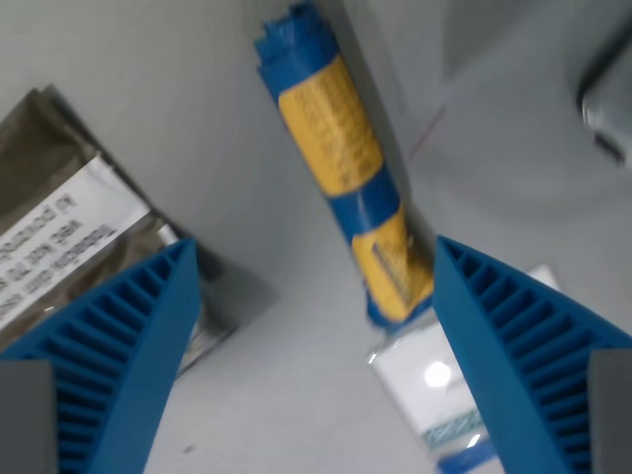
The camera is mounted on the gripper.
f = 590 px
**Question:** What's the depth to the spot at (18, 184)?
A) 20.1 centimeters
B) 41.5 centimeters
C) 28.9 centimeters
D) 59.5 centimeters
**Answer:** C

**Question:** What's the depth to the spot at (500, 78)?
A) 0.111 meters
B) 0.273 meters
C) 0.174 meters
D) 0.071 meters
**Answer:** B

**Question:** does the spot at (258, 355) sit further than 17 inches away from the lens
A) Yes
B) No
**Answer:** B

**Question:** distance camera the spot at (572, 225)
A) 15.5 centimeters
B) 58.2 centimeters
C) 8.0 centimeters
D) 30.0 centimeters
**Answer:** D

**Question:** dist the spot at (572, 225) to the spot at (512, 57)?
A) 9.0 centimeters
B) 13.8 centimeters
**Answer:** A

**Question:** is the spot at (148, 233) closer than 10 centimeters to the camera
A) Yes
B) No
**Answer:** B

